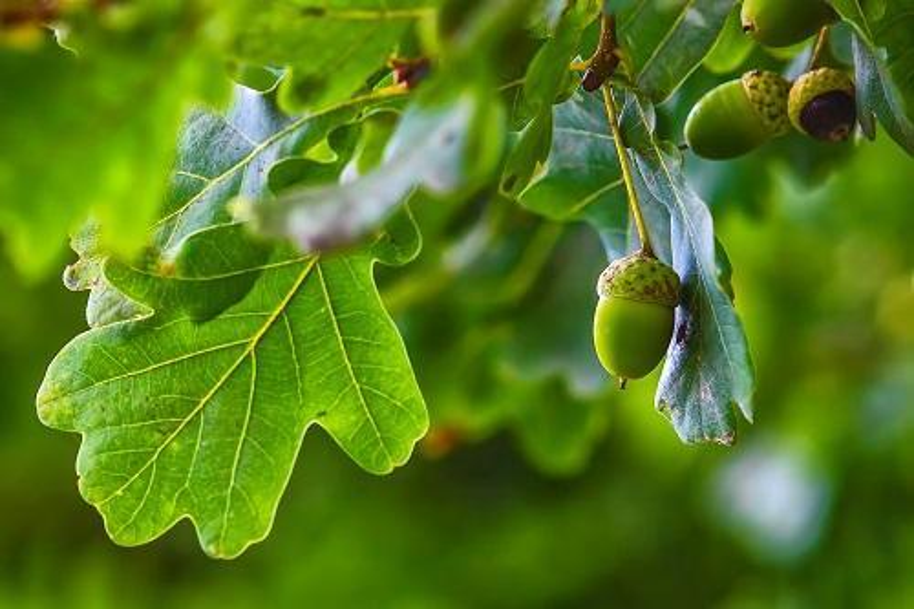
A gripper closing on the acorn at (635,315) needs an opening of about 0.6 inches.
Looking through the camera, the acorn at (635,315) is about 21.8 inches away.
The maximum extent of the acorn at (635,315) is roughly 1.1 inches.
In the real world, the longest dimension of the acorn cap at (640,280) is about 0.6 inches.
